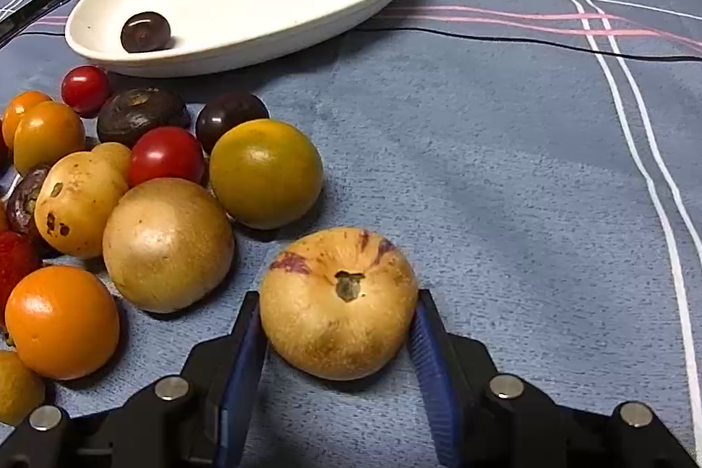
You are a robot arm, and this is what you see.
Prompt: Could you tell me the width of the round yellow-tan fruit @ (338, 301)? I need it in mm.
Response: Approximately 39 mm.

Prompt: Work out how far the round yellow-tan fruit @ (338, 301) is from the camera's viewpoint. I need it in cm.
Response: Approximately 10.2 cm.

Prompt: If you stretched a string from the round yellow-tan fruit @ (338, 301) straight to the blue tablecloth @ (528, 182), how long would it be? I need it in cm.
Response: Approximately 9.5 cm.

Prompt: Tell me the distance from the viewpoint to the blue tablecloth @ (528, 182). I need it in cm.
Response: Approximately 15.7 cm.

